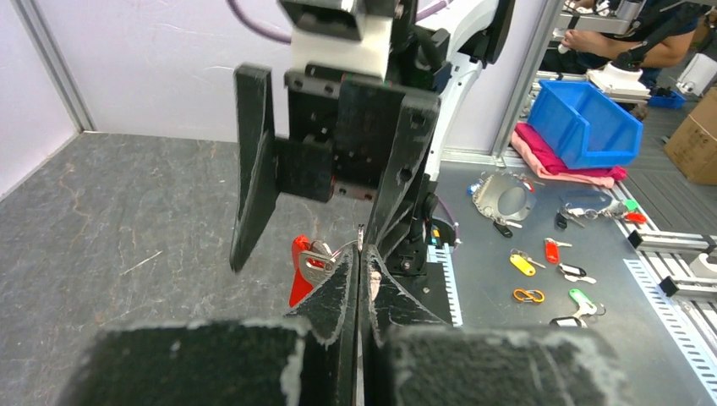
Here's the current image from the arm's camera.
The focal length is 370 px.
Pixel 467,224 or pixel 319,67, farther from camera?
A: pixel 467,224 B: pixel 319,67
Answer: A
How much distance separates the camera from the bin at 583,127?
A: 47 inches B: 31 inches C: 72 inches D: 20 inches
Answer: B
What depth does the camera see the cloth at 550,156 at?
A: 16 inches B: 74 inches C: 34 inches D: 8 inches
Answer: C
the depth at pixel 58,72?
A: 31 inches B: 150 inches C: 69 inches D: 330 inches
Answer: A
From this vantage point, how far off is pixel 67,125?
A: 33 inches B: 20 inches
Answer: A
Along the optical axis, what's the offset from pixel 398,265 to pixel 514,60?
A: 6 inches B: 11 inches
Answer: A
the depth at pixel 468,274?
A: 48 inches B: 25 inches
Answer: B
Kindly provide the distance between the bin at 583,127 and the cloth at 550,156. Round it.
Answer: 4 inches
